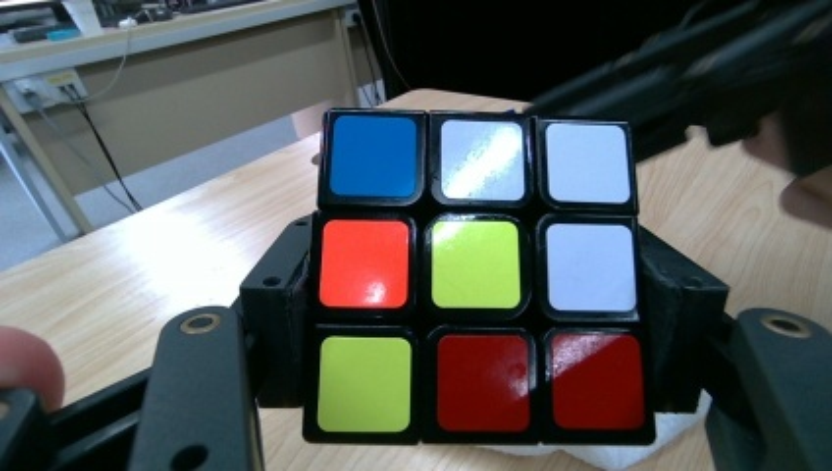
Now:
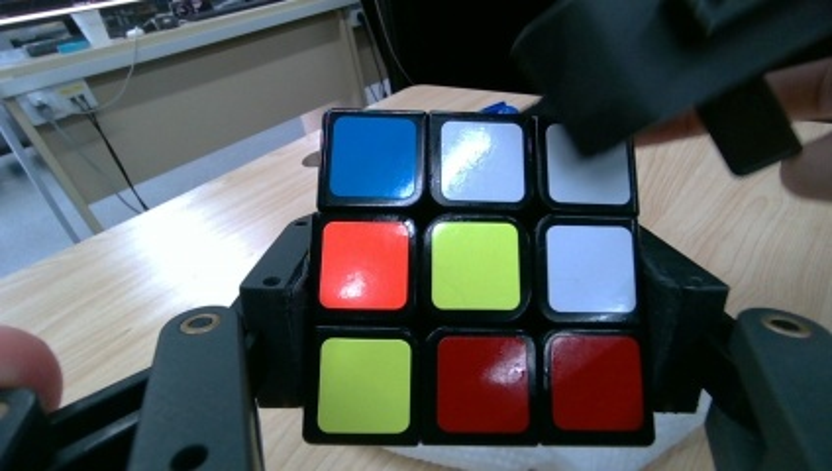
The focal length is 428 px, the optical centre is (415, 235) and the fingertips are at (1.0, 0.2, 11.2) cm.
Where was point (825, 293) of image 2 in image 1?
[814, 295]
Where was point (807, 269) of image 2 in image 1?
[798, 274]
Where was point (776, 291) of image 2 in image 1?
[771, 292]
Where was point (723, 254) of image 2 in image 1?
[722, 258]
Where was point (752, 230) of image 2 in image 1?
[747, 237]
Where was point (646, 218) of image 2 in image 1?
[649, 224]
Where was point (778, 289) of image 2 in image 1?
[773, 291]
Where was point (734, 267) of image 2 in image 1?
[733, 271]
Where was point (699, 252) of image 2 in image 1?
[700, 256]
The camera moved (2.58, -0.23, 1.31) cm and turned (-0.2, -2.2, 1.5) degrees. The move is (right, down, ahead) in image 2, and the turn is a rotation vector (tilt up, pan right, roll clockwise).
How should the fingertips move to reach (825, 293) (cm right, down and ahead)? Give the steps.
In image 1: (814, 295)
Lens distortion: small, but the shift is too small to rely on once the turn is undone
Depth by eye ≈ 22.4 cm
Right of the camera ≈ 21.7 cm
Down from the camera ≈ 3.1 cm
Offset = (right, down, depth) − fingertips = (21.7, 3.1, 22.4) − (1.0, 0.2, 11.2) = (20.7, 2.9, 11.2) cm
Would the fingertips close on that exact spot? no
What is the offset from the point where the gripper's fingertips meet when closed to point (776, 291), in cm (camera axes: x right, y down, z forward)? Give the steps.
In image 1: (771, 292)
Lens distortion: small, but the shift is too small to rely on once the turn is undone
Depth by eye ≈ 22.9 cm
Right of the camera ≈ 19.5 cm
Down from the camera ≈ 3.0 cm
Offset = (right, down, depth) − fingertips = (19.5, 3.0, 22.9) − (1.0, 0.2, 11.2) = (18.5, 2.8, 11.7) cm
Would the fingertips close on that exact spot? no
